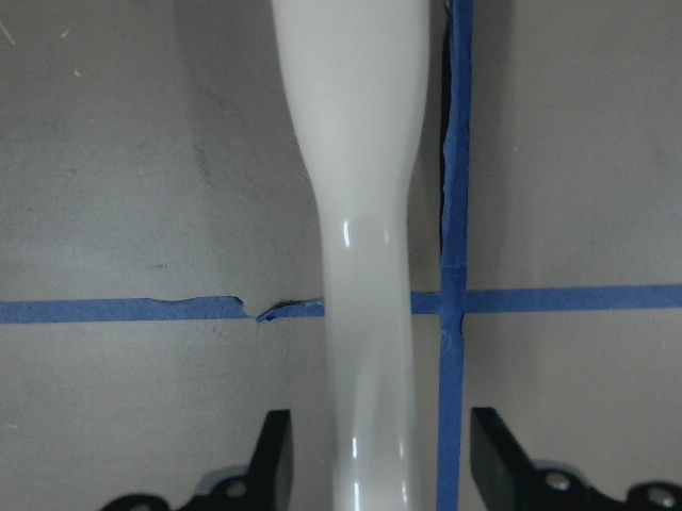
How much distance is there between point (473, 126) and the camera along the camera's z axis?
17.4 centimetres

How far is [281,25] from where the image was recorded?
121mm

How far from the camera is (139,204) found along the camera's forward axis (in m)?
0.189

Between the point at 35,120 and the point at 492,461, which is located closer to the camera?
the point at 492,461

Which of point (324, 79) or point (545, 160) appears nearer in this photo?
point (324, 79)

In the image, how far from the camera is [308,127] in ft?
0.412

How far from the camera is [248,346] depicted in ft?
0.678

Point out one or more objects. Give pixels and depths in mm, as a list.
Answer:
- brush (362, 265): 129 mm

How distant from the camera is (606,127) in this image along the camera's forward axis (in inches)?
6.80

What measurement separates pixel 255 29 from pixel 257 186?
0.177 ft

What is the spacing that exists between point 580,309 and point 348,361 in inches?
4.71

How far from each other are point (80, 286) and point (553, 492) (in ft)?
0.603

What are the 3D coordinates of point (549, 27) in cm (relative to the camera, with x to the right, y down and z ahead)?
(6.9, -7.6, 16.3)

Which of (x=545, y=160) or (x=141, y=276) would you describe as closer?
(x=545, y=160)

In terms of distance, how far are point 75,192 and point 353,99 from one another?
12.6 centimetres

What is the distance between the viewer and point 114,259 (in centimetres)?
19.7

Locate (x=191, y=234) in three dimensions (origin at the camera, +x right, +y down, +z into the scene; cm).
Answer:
(-5.9, -0.9, 19.2)

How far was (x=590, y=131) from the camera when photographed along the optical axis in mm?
173
